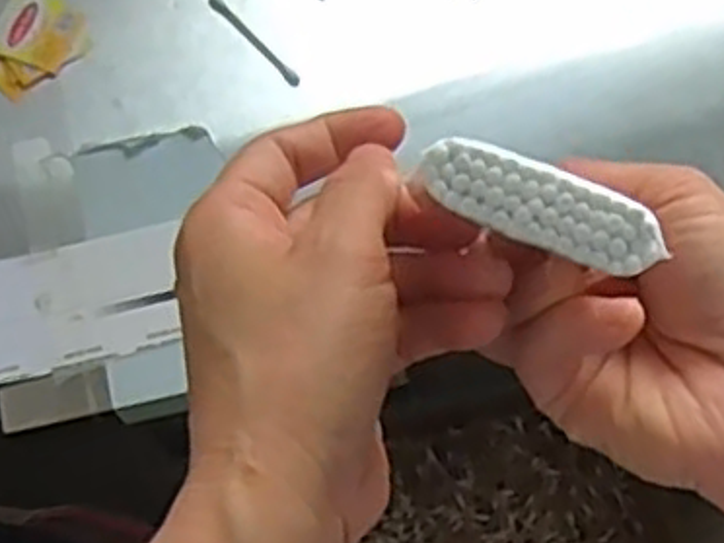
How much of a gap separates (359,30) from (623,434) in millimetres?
336

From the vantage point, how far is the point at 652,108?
570mm

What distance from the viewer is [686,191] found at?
1.010 ft

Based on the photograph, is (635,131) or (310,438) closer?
(310,438)

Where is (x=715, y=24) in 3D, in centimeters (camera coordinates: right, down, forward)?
(18.2, -12.7, 57.8)

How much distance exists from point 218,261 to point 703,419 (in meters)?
0.133

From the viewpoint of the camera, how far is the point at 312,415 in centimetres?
26.6

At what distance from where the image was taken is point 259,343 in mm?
273

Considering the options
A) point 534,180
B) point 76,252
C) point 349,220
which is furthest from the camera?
point 76,252

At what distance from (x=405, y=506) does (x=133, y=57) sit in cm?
47.5

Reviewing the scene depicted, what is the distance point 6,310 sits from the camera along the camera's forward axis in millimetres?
532

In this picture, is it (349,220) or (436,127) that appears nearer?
(349,220)

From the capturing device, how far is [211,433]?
0.274 meters

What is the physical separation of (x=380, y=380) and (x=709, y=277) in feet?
0.304

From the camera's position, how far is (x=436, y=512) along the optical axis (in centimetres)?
90.6

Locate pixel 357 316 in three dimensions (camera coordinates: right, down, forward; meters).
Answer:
(-0.001, 0.011, 0.275)

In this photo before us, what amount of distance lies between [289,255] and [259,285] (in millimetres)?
11

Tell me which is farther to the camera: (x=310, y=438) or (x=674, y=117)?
(x=674, y=117)

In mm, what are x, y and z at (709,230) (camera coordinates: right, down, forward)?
(93, -11, 301)

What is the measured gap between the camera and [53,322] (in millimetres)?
530

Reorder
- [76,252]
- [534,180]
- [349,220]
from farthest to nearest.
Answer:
[76,252] → [349,220] → [534,180]

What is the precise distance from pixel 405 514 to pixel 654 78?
46.2 centimetres

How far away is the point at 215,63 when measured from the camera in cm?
57.9
